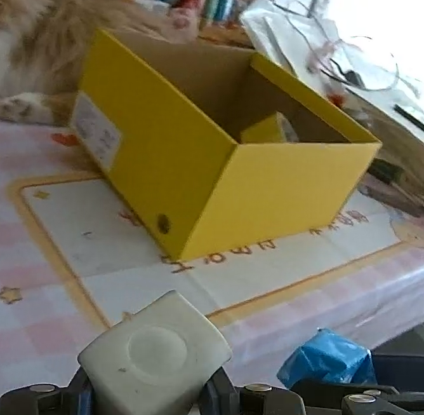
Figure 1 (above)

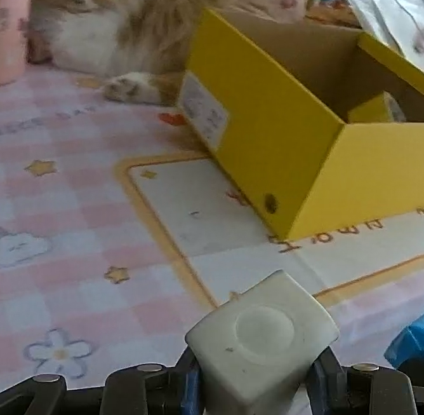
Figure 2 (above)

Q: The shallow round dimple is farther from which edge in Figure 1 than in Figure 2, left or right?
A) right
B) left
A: A)
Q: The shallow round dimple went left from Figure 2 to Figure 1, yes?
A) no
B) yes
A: B)
